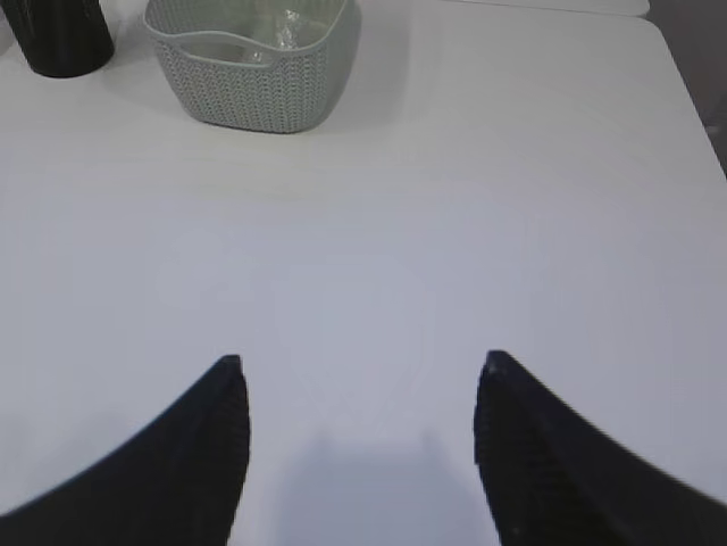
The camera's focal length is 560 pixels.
what depth is the basket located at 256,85 at
No need to be exact. Spell it out. Forty-four centimetres.
Sideways distance, fingertips to the basket? No need to be exact. Spell it out. Left seven centimetres.
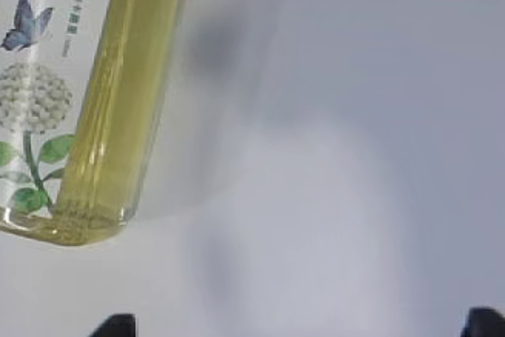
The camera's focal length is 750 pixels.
what depth is the bottle located at 76,34 at
No need to be exact. Spell it out. Twenty-six centimetres.
Sideways distance, fingertips to the bottle located at 76,34? No need to be exact. Spell it out. Left seven centimetres.
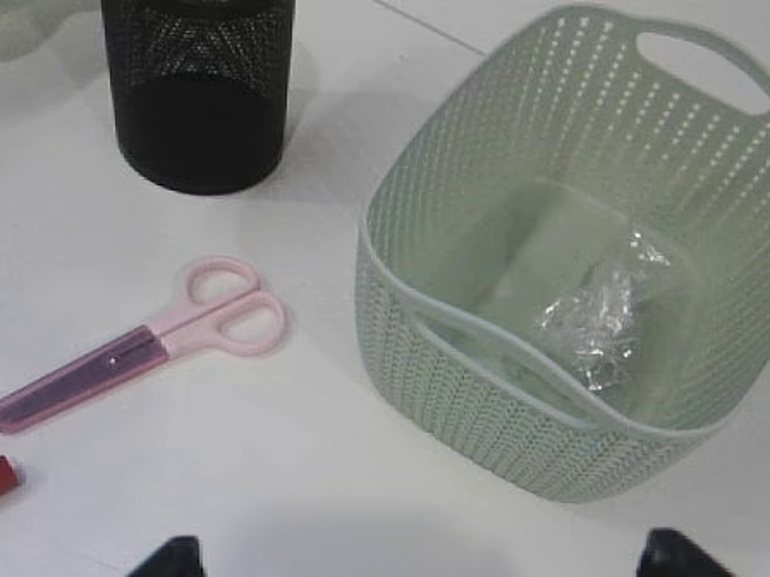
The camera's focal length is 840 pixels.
what depth is the basket located at 458,388 at
No need to be exact. Spell it out. Thirty centimetres.
Sideways distance, fingertips to the basket located at 458,388? No need to be exact. Spell it out. Right two centimetres.
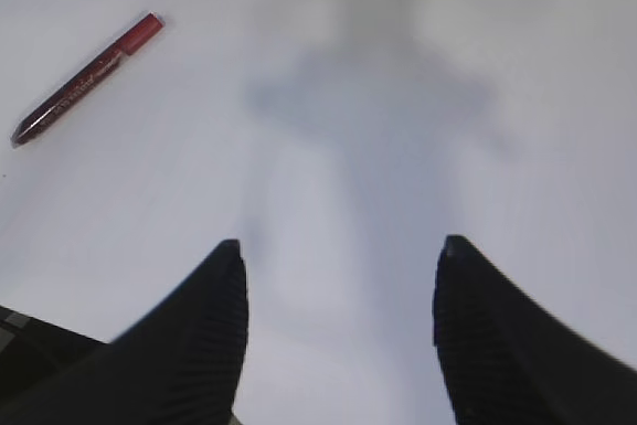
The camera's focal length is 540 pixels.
what depth is the glue at
No need to be exact. Spell it out. Thirty-eight centimetres.
Sideways distance, fingertips to the glue? No need to be exact. Spell it out. Left seventeen centimetres.
